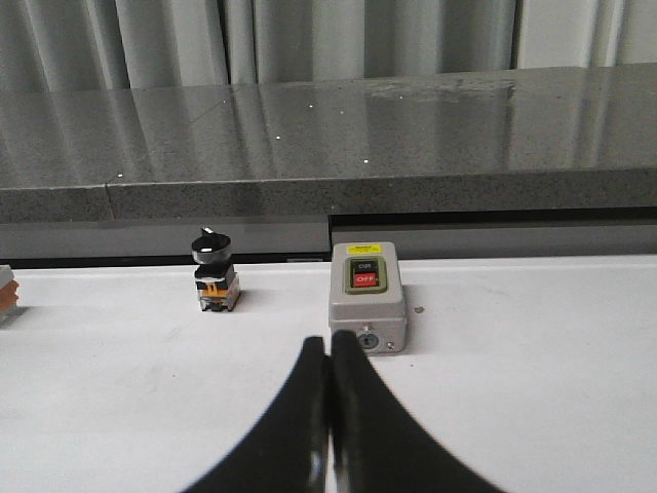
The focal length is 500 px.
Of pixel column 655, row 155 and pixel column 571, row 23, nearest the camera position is pixel column 655, row 155.
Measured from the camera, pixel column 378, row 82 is 98.9 centimetres away.
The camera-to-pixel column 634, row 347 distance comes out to 38.5 centimetres.
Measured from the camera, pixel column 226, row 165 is 54.5 centimetres away.
